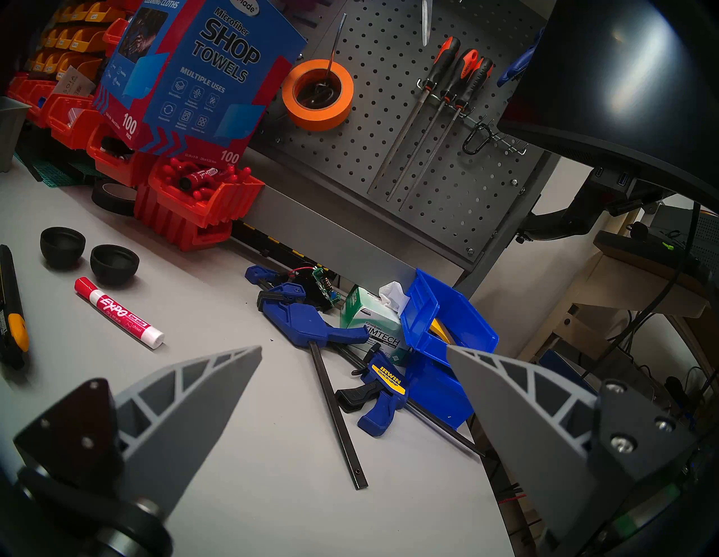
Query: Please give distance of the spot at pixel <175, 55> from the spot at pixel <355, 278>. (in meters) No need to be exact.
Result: around 0.42 metres
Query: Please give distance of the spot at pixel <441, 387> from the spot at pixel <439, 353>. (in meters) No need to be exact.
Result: around 0.06 metres
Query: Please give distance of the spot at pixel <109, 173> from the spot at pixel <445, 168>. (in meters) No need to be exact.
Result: around 0.55 metres
